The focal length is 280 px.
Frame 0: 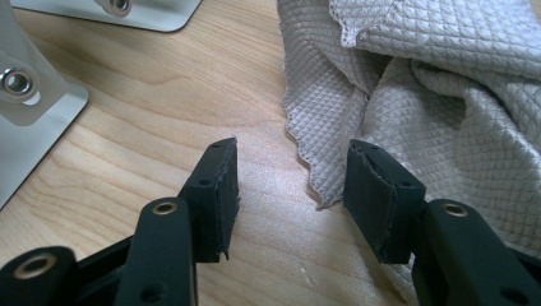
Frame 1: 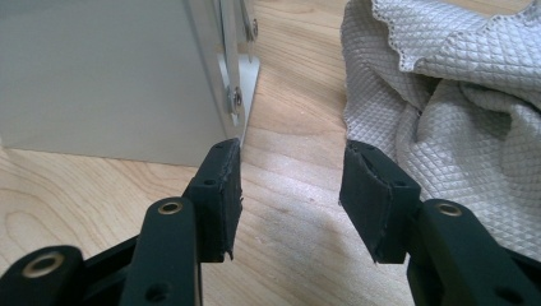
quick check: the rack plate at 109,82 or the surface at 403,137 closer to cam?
the rack plate at 109,82
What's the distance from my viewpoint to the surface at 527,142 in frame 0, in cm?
7.8 cm
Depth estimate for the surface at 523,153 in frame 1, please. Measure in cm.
10.6 cm
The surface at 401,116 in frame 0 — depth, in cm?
10.0 cm
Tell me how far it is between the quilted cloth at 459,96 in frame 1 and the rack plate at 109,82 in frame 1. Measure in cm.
14.2 cm
